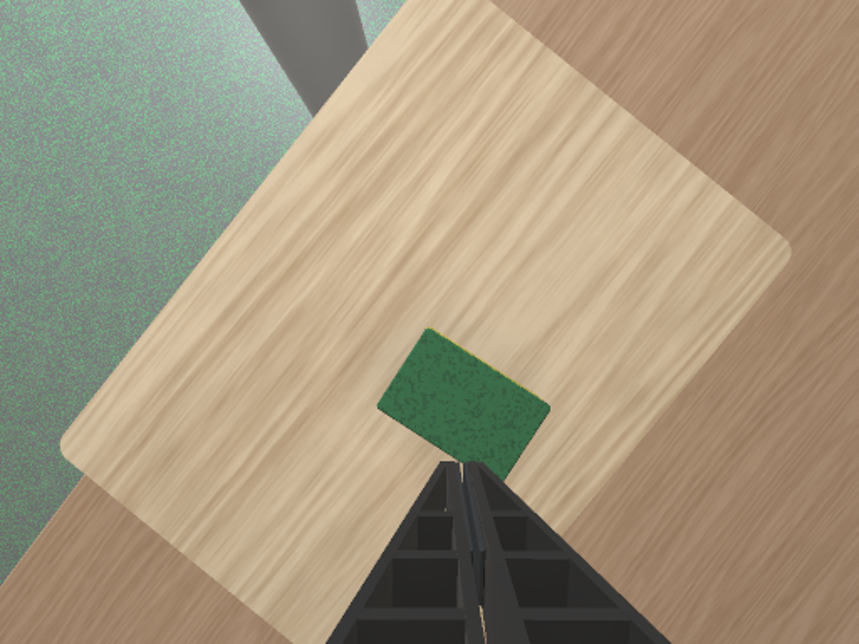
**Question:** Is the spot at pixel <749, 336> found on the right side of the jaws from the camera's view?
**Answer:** Yes

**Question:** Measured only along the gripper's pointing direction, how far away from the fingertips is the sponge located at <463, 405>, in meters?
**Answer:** The sponge located at <463, 405> is 0.163 meters ahead.

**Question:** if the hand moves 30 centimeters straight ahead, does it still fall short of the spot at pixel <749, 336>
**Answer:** No

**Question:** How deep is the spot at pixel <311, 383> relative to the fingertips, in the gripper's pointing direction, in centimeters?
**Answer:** Roughly 20.6 centimeters.

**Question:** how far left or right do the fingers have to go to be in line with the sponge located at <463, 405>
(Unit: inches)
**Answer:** Something like 0.6 inches to the right.

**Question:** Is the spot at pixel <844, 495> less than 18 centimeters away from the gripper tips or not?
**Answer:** No

